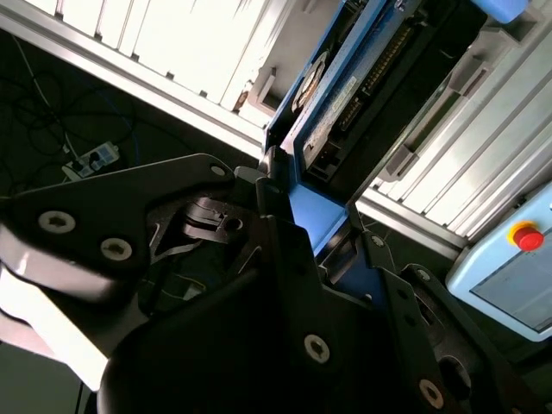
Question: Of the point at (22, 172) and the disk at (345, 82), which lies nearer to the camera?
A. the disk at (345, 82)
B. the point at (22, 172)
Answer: A

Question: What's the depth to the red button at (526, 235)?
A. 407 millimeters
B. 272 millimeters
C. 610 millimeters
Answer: A

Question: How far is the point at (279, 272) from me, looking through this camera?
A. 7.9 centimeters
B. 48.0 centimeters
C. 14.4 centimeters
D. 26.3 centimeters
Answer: A

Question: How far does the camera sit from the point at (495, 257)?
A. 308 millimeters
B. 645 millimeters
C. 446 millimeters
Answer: C

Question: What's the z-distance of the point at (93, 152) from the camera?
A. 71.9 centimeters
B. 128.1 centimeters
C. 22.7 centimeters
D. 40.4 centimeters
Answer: B

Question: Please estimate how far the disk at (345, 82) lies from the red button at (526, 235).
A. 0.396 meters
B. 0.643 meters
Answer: A

